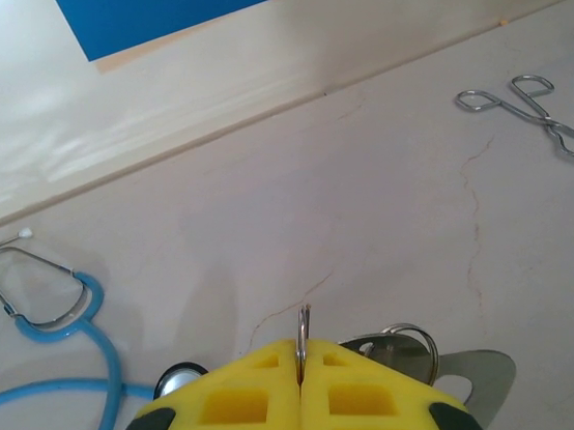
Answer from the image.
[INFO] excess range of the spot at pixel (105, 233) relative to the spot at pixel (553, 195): 4 in
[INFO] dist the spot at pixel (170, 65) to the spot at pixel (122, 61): 2 in
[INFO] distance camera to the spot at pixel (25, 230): 18 in
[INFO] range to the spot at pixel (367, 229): 14 in
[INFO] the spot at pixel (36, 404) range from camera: 11 in
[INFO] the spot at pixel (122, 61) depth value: 19 in
